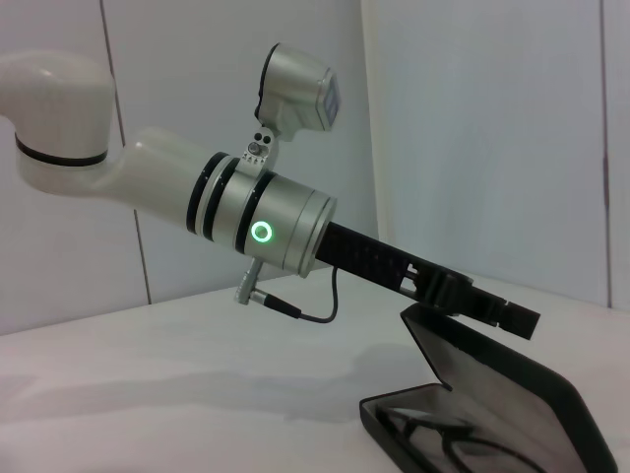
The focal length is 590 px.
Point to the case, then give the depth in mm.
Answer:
(533, 389), 306 mm

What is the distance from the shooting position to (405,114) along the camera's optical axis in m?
0.857

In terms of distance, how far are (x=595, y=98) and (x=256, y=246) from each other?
41.7 cm

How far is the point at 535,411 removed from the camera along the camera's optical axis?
1.023ft

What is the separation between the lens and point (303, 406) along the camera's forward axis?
1.522 feet

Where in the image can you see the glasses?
(442,445)

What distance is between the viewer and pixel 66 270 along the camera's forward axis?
734 millimetres

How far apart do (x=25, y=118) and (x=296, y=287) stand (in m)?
0.528

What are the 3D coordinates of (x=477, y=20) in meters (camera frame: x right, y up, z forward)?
(0.182, 0.254, 0.702)

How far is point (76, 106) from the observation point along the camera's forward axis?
0.319m

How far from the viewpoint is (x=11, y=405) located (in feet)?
1.682

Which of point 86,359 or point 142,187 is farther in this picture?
point 86,359

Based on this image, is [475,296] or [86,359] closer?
[475,296]

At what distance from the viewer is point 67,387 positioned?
0.542 meters

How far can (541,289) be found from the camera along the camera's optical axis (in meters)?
0.703

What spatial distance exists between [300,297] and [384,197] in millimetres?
258

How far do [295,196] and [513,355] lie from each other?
0.149 m

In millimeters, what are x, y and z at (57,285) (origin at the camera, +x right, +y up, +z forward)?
(-321, -58, 732)
